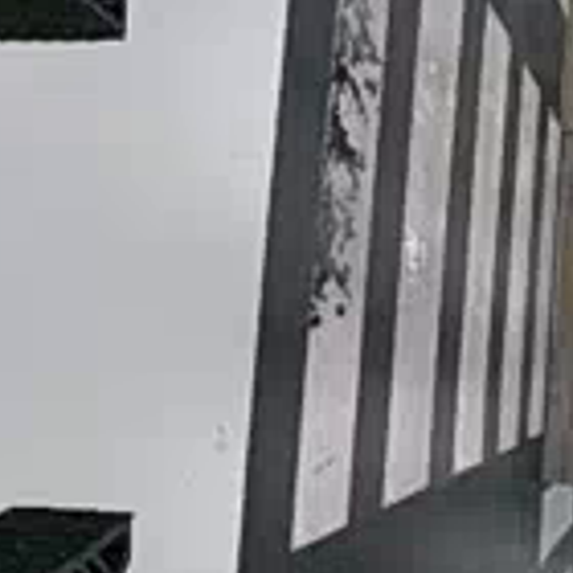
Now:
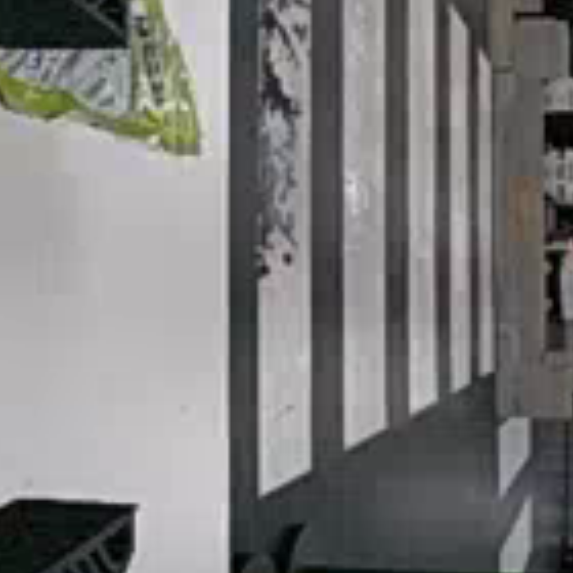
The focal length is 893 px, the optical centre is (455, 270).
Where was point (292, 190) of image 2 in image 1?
[350, 241]
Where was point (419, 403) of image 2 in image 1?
[463, 463]
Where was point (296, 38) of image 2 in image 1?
[367, 93]
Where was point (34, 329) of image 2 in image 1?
[34, 419]
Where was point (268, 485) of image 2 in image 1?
[301, 538]
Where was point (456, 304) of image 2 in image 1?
[508, 365]
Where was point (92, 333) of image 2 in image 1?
[98, 422]
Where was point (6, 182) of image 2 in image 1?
[18, 264]
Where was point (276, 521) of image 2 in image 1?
out of view
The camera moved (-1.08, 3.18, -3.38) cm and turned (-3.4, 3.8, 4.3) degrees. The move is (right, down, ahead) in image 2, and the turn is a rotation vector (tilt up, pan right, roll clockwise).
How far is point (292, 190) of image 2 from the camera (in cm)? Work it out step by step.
Same point in image 1: (350, 241)
Lens distortion: small
Without the rotation = (350, 241) rotated by (3.4, -3.8, -4.3) degrees = (285, 198)
Disparity in y = 198 - 190 = 8 px, too small to triangulate
Depth ≈ 274.4 cm
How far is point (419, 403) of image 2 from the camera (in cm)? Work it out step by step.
Same point in image 1: (463, 463)
Lens distortion: small
Without the rotation = (463, 463) rotated by (3.4, -3.8, -4.3) degrees = (416, 409)
Disparity in y = 409 - 403 = 6 px, too small to triangulate
Depth ≈ 428.1 cm
